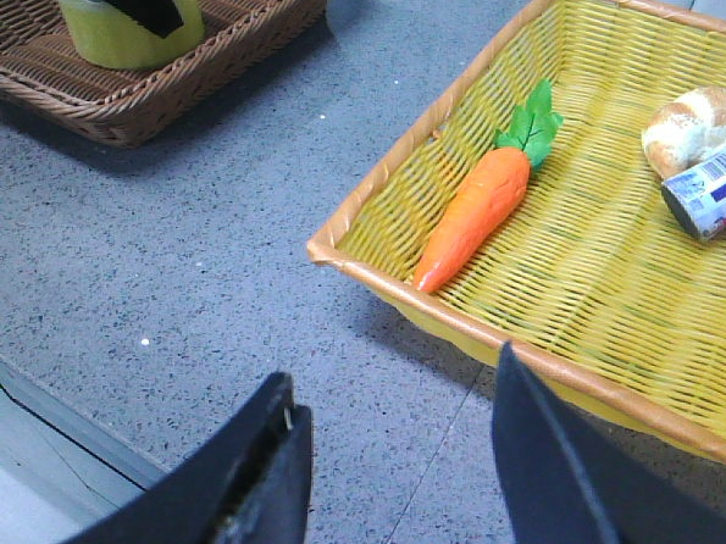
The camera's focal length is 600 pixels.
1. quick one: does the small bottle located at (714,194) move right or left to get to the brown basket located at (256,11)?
left
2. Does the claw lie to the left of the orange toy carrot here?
yes
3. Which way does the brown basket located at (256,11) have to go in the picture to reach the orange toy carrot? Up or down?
down
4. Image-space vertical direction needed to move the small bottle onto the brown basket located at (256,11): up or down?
up
